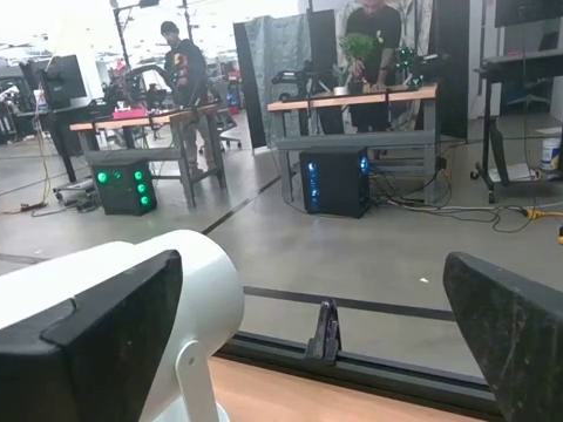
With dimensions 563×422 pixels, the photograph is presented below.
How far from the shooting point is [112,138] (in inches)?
140.05

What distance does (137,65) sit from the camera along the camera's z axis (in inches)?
136.64

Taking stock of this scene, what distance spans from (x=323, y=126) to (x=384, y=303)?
1.72 m

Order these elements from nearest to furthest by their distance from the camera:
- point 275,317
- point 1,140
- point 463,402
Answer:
1. point 463,402
2. point 275,317
3. point 1,140

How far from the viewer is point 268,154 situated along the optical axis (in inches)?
185.70

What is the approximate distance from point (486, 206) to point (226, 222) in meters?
1.89

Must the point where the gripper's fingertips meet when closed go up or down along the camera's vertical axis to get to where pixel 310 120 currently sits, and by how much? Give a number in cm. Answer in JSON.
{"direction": "up", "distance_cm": 74.0}

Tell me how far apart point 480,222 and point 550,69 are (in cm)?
108.1

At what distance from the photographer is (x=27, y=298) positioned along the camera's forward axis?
0.16m

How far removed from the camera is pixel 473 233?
7.603 feet

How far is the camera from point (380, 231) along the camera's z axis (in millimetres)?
2495

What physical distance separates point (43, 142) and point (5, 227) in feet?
6.22

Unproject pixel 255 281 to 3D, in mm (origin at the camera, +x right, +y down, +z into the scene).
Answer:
(-145, 392, 2102)

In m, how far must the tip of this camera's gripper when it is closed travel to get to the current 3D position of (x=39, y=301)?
0.12

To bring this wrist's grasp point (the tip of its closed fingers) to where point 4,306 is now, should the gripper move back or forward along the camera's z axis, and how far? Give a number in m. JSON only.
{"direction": "forward", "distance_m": 0.039}

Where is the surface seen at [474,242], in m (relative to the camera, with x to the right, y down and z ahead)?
(1.141, 0.184, 2.225)

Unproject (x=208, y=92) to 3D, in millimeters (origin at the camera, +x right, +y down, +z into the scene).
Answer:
(-660, -1073, 3427)

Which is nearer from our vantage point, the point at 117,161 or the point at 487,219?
the point at 487,219

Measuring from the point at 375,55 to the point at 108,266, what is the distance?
2.65 meters

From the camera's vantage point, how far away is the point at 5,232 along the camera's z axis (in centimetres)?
320.1

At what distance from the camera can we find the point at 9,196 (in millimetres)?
3983

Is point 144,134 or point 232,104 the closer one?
point 144,134

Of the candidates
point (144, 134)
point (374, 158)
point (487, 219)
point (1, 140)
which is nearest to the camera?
point (487, 219)

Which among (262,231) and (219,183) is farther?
(219,183)

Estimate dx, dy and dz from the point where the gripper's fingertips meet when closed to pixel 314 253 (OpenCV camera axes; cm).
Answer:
(19.3, 24.2, 221.4)

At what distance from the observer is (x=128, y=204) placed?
331.5cm

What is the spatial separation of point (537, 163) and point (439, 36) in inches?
55.97
